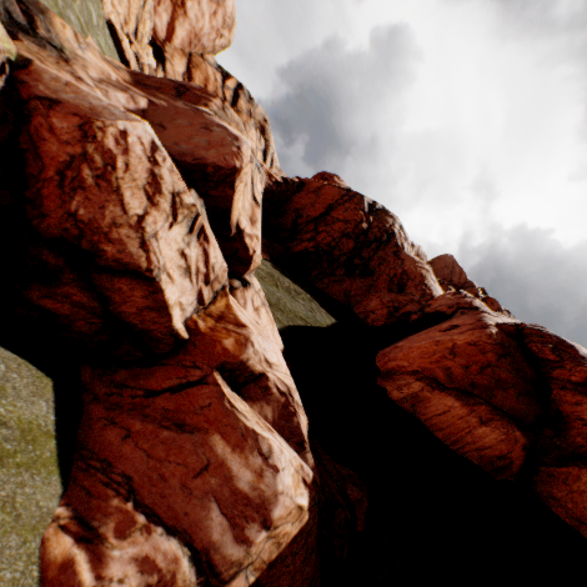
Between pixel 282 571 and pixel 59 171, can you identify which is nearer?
pixel 282 571

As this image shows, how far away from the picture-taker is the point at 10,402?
7744mm

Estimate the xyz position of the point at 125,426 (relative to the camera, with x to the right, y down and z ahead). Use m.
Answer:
(-3.66, 2.98, 8.84)

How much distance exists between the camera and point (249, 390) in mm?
10982

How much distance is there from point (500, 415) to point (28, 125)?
19078 mm

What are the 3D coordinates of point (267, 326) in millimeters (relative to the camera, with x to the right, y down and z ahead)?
(-1014, 1491, 16872)

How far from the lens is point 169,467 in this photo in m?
8.32

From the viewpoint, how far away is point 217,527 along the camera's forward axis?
7735 millimetres

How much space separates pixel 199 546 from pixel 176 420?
275 cm

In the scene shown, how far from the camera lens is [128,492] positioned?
764 centimetres

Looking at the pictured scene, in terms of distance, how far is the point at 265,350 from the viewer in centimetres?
1231

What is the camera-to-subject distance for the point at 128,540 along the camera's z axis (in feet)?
22.7

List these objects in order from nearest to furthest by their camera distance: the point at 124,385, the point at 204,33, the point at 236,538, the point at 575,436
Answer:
the point at 236,538
the point at 124,385
the point at 575,436
the point at 204,33

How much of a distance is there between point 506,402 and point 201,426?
15.4 metres

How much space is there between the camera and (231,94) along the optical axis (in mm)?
59237

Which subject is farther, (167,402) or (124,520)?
(167,402)

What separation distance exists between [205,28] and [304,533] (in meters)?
60.8

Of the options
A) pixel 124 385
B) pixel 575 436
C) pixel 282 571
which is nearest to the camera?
pixel 282 571

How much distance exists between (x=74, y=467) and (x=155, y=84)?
566 inches

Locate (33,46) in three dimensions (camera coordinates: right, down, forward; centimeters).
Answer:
(-681, -641, 1182)

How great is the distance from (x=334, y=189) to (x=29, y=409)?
35.2 m

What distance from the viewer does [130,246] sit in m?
9.63

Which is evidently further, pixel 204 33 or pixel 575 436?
pixel 204 33
